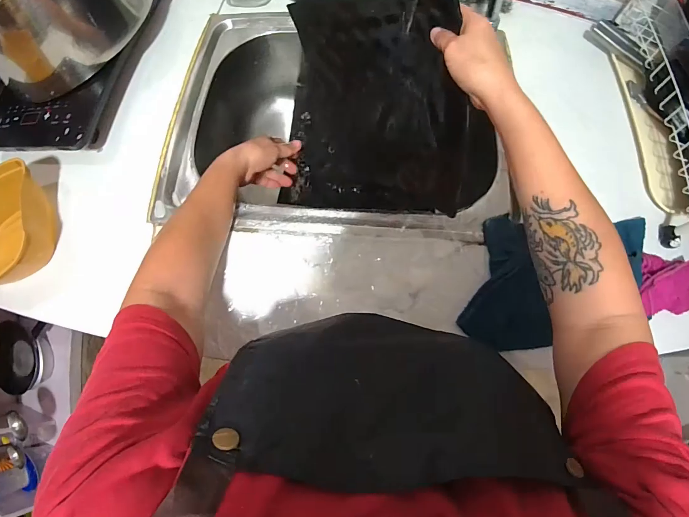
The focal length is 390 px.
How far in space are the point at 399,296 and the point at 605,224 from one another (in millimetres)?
226

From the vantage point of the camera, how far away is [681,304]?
37.7cm

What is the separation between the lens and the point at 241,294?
0.41 m

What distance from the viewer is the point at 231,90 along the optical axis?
55.8 centimetres

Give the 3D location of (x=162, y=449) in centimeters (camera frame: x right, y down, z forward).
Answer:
(-9.9, 10.4, 17.3)

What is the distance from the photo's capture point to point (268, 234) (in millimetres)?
428

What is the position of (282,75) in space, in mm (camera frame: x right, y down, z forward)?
(-111, -311, 605)

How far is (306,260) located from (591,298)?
0.29m

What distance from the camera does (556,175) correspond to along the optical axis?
261mm

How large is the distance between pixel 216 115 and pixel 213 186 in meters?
0.24

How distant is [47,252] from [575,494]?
1.943 feet

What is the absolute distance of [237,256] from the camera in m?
0.42

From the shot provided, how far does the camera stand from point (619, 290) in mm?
235

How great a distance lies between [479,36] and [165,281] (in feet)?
1.11

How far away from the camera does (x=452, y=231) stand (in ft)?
1.40

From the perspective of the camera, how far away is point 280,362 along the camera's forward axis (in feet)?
0.85

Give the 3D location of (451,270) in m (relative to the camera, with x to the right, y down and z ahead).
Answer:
(0.118, 0.014, 0.417)
